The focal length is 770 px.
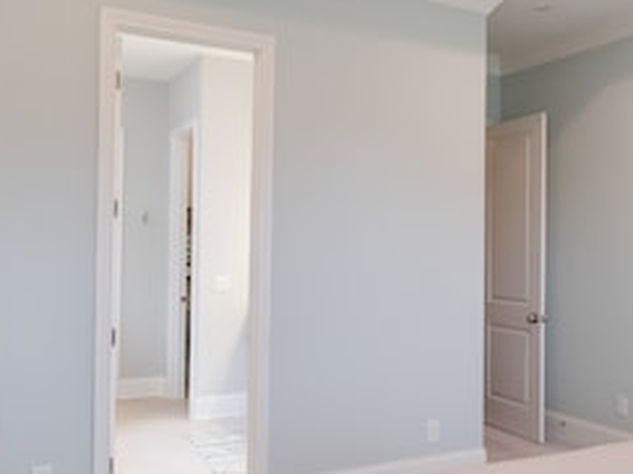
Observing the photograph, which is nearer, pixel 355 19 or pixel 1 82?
pixel 1 82

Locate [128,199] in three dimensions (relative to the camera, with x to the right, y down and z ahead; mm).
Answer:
(-1513, -309, 6544)

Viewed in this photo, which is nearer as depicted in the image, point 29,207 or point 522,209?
point 29,207

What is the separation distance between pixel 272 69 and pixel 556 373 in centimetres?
275

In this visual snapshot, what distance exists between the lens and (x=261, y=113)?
3.51 metres

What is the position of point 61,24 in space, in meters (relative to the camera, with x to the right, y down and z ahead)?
(-0.98, -0.83, 3.12)

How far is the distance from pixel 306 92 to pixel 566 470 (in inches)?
88.0

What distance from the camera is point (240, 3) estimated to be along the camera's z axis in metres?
3.46

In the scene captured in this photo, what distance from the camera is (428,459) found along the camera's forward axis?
389 centimetres

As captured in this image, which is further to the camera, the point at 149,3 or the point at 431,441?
the point at 431,441

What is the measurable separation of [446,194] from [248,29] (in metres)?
1.30

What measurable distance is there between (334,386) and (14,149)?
1712 mm

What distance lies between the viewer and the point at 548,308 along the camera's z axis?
490cm

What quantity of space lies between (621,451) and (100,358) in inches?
80.3

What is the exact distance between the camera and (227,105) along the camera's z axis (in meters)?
5.76

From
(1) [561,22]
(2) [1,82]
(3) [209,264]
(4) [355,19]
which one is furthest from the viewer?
(3) [209,264]

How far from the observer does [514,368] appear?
4.91 m

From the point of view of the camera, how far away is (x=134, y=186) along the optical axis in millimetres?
6565

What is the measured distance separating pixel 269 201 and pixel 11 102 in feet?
3.60

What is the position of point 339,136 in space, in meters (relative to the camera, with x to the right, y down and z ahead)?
(0.13, -0.48, 3.68)

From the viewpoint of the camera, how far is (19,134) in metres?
3.06

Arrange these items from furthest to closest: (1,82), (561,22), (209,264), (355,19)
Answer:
1. (209,264)
2. (561,22)
3. (355,19)
4. (1,82)

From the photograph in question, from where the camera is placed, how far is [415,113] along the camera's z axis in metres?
3.88
